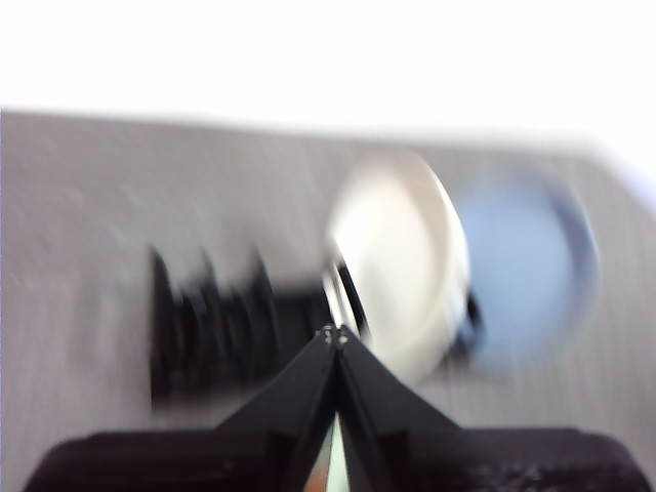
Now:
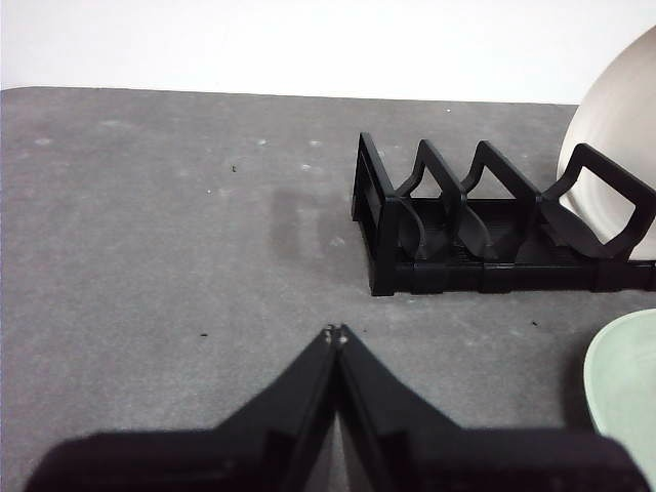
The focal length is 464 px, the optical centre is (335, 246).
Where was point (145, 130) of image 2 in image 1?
out of view
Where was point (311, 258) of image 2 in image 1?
[104, 363]
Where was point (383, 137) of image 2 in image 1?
[204, 188]
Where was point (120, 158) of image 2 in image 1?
out of view
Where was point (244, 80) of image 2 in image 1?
[65, 101]
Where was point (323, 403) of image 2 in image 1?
on the gripper
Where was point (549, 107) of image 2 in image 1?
[368, 138]
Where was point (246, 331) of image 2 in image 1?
[37, 454]
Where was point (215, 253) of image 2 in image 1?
[16, 364]
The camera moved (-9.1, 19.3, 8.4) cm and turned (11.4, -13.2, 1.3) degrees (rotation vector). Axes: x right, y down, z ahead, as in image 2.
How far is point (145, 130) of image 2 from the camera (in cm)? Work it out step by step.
Match in image 1: out of view, so can't triangulate
Depth ≈ 55.7 cm
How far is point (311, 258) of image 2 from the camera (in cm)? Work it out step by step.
Match in image 1: (104, 363)
Lens distortion: small
Without the rotation = (104, 363) rotated by (-11.4, 13.2, -1.3) degrees = (218, 457)
Shift in y = 457 - 258 = 199 px
Pixels from centre = 457 - 246 = 211 px
Depth = (focal length · move down - pixels from centre · move ahead) / shift = (464 · 19.3 - 211 · 8.4) / 199 = (8955.2 - 1772.4) / 199 = 7182.8 / 199 = 36.1 cm
